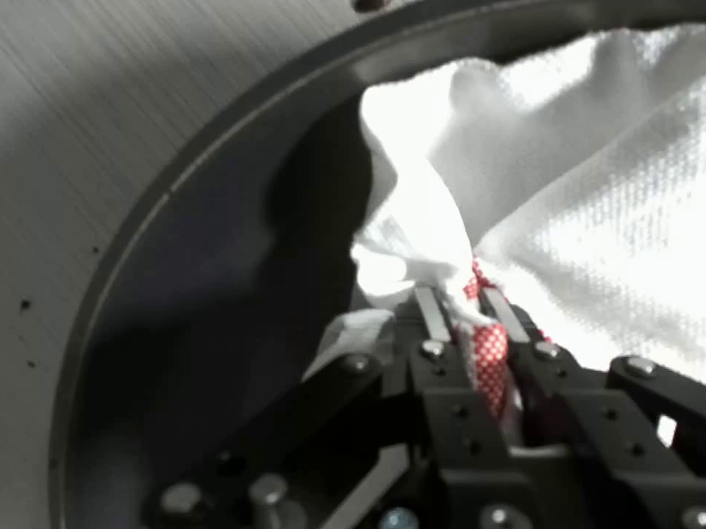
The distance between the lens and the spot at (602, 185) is 16 centimetres.
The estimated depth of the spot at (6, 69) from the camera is 22 centimetres.
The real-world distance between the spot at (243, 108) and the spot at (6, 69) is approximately 12 centimetres.
